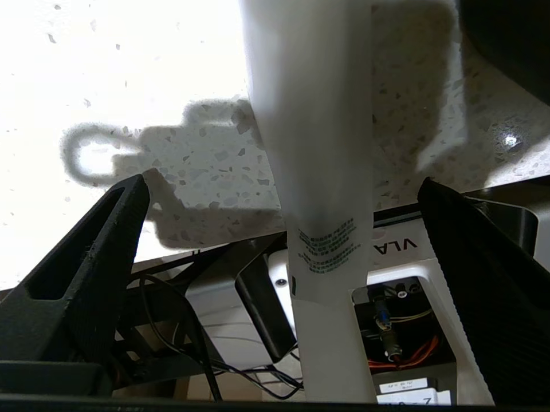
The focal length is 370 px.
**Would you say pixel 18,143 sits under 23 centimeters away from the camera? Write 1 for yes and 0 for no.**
1

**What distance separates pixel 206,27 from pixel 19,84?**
About 6.2 centimeters.

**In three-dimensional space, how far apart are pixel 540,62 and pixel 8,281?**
I'd say 20.3 centimeters.

